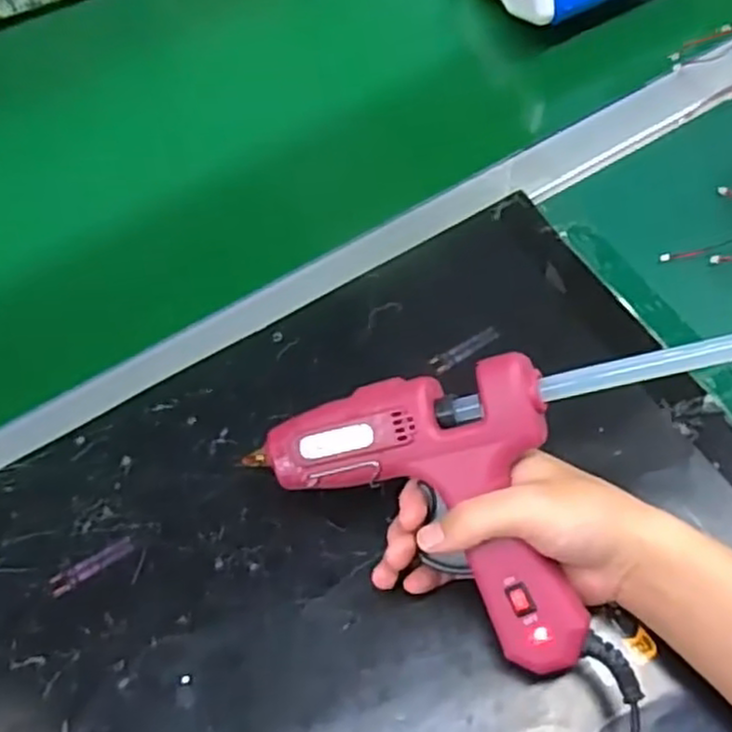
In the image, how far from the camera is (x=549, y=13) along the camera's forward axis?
1.843 feet

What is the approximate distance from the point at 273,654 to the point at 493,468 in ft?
0.511

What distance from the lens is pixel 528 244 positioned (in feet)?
1.638

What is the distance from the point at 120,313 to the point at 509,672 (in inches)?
32.59

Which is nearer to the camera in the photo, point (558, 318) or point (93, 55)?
point (558, 318)

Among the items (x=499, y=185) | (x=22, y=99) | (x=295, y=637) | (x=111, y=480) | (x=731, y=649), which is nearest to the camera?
(x=731, y=649)

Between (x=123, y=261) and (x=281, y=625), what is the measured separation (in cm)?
74.4

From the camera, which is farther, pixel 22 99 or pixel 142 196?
pixel 142 196

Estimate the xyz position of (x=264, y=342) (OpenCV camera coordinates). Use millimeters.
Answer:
(-62, -13, 473)

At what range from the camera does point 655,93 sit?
0.562 m

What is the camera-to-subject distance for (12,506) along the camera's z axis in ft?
1.461

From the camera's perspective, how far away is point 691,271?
0.481 meters

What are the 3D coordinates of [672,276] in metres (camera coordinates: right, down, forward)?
(0.205, -0.058, 0.479)

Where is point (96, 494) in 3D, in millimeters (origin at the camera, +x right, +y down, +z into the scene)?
(-156, 77, 446)

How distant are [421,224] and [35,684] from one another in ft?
1.179

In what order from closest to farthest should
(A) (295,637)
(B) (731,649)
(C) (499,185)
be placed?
1. (B) (731,649)
2. (A) (295,637)
3. (C) (499,185)

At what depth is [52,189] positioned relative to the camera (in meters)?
0.973

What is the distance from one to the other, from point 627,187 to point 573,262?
78 millimetres

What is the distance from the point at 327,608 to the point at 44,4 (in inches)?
21.71

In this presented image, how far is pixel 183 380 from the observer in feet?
1.537

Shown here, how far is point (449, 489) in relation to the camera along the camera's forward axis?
1.170ft

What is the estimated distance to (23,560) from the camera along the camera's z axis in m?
0.435
